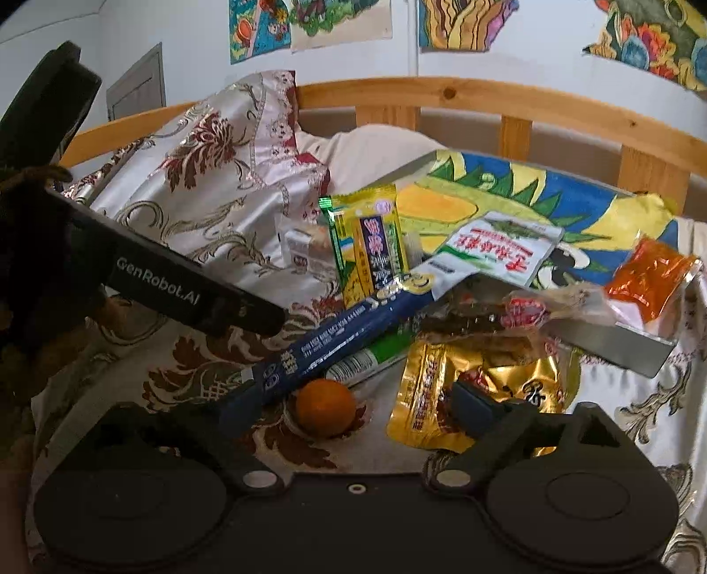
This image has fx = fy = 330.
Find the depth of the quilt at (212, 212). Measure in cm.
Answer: 33.2 centimeters.
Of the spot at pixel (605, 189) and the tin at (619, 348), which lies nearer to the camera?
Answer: The tin at (619, 348).
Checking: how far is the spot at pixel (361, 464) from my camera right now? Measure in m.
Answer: 0.153 meters.
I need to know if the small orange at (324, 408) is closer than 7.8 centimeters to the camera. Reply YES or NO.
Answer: NO.
